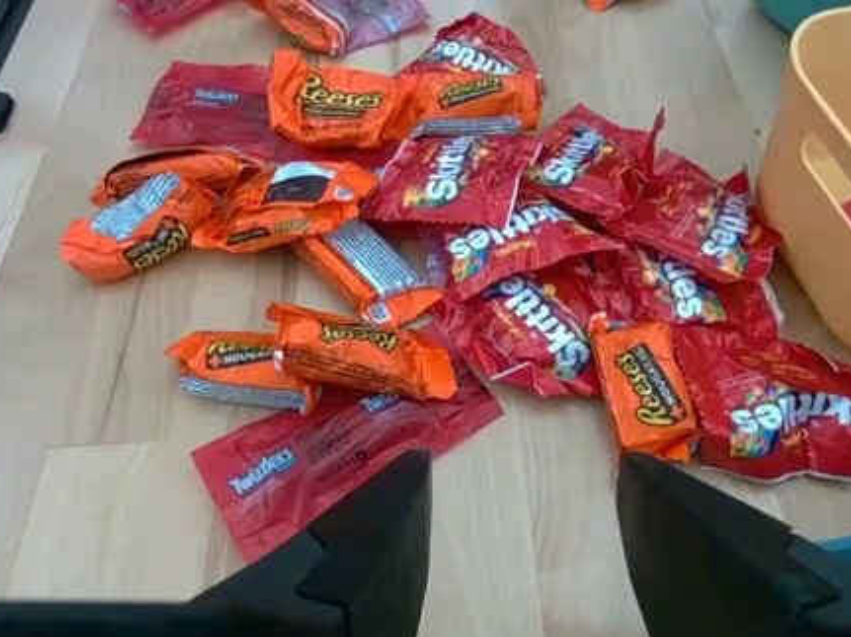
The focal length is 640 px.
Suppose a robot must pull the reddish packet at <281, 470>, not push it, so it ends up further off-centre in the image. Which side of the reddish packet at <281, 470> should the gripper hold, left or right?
Left
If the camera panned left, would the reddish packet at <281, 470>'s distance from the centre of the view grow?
No
